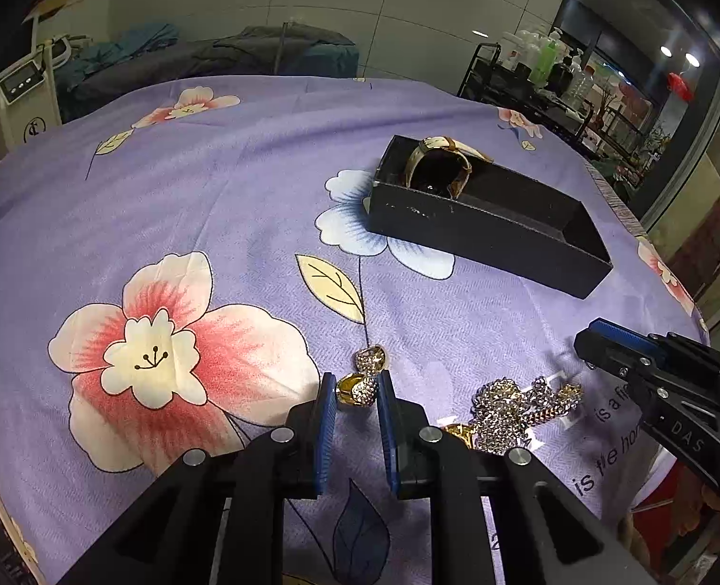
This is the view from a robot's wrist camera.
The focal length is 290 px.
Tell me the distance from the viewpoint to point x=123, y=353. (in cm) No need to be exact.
12 cm.
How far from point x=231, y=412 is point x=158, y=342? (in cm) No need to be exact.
6 cm.
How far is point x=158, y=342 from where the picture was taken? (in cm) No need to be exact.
13 cm.
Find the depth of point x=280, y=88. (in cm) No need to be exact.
36 cm.
